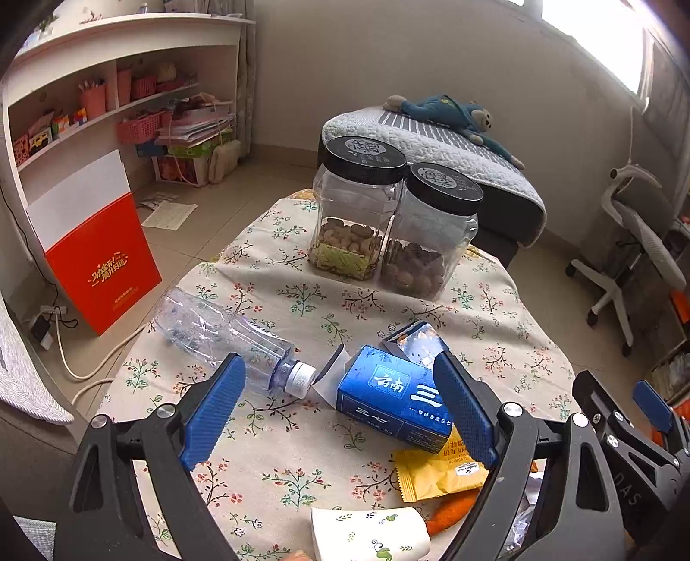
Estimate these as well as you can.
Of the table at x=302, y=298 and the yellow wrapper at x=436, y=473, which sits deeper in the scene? table
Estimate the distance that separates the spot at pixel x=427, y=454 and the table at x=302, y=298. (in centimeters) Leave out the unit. 22
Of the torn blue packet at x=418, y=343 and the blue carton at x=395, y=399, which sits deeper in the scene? torn blue packet
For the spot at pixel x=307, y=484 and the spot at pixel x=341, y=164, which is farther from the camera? spot at pixel x=341, y=164
